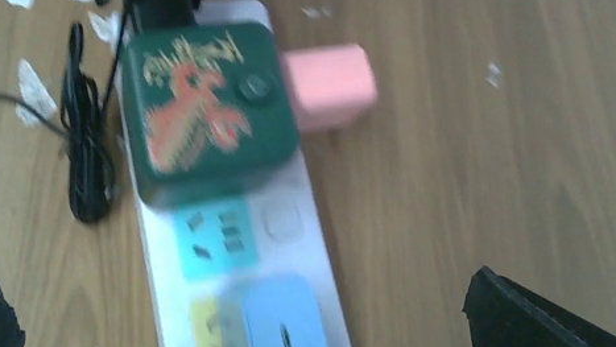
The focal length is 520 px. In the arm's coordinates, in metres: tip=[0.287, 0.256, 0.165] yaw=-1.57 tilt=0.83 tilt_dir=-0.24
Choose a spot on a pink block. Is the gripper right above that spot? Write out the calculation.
Pink block: at (333, 83)
Where the gripper would land: (166, 313)
Offset right in the picture ~ 0.059 m
Offset up in the picture ~ 0.087 m
Picture right, in the arm's axes = (cos(yaw), sin(yaw)) = (cos(-1.57), sin(-1.57)) = (0.001, -1.000)
Picture up, in the arm's axes = (-sin(yaw), cos(yaw)) = (1.000, 0.001)
Move = offset right * picture right + offset up * picture up = 0.059 * (0.001, -1.000) + 0.087 * (1.000, 0.001) = (0.087, -0.059) m
Goal = tip + move = (0.287, 0.256) + (0.087, -0.059) = (0.374, 0.197) m
Length of the move = sqrt(0.087**2 + (-0.059)**2) = 0.105 m
Lined up (within 0.02 m)? 0.105 >= 0.02, so no
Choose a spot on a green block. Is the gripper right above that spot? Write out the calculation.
Green block: at (206, 103)
Where the gripper would land: (166, 313)
Offset right in the picture ~ 0.004 m
Offset up in the picture ~ 0.068 m
Picture right, in the arm's axes = (cos(yaw), sin(yaw)) = (cos(-1.57), sin(-1.57)) = (0.001, -1.000)
Picture up, in the arm's axes = (-sin(yaw), cos(yaw)) = (1.000, 0.001)
Move = offset right * picture right + offset up * picture up = 0.004 * (0.001, -1.000) + 0.068 * (1.000, 0.001) = (0.068, -0.004) m
Goal = tip + move = (0.287, 0.256) + (0.068, -0.004) = (0.355, 0.252) m
Length of the move = sqrt(0.068**2 + (-0.004)**2) = 0.068 m
Lined up (within 0.02 m)? 0.068 >= 0.02, so no
